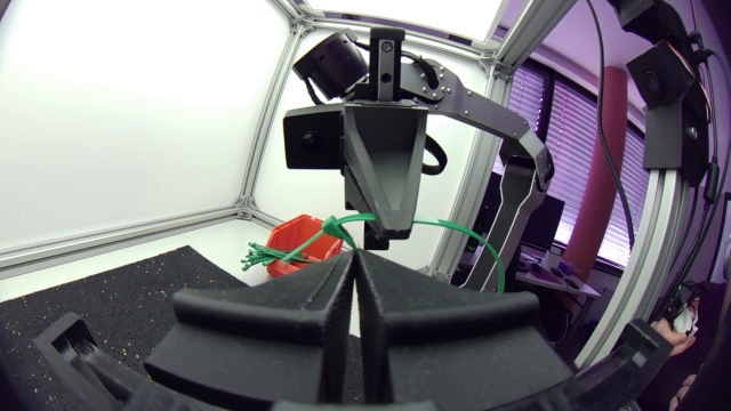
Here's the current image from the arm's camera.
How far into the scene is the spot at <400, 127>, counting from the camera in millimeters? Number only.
143
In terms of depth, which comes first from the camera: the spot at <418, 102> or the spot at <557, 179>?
spot at <418, 102>
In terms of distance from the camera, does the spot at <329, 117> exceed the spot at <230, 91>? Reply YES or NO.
NO.
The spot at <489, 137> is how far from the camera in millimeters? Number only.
697
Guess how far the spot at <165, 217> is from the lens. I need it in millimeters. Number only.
570
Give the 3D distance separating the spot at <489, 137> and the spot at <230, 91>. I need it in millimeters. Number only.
797
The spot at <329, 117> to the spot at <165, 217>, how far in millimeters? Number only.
648
